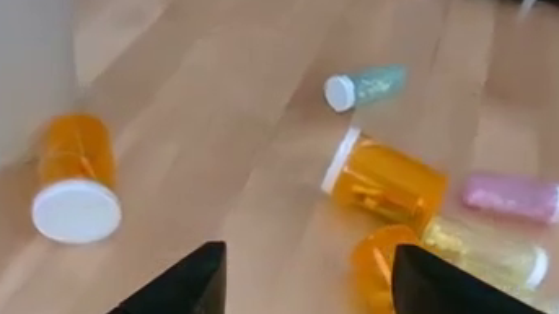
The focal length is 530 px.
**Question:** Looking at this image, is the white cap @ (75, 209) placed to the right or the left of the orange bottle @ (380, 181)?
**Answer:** Left

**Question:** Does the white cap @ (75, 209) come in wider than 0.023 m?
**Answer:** Yes

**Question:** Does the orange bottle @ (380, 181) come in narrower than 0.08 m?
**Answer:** Yes

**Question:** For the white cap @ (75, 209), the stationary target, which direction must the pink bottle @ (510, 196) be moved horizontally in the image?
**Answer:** Left

